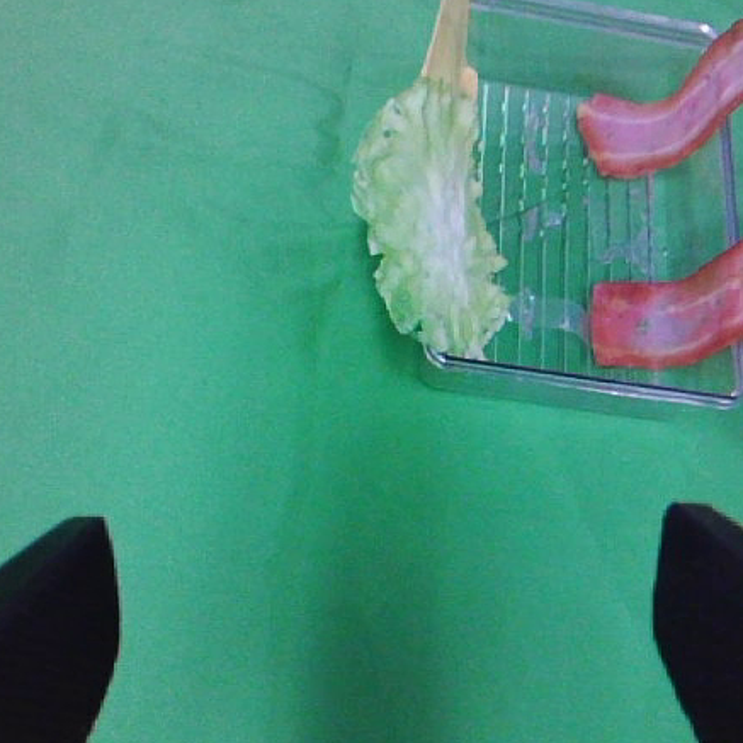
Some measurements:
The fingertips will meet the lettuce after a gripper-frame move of 15 mm to the right, 18 mm up and 225 mm forward.
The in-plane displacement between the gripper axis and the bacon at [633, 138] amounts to 133 mm to the right and 20 mm up.
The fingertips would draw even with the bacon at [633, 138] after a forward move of 337 mm.
